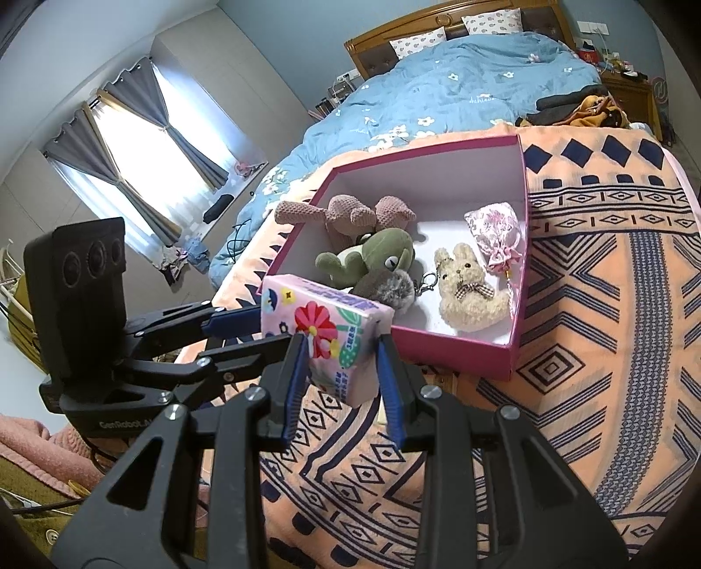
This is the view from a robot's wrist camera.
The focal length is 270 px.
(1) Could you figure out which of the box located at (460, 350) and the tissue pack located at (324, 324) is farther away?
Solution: box
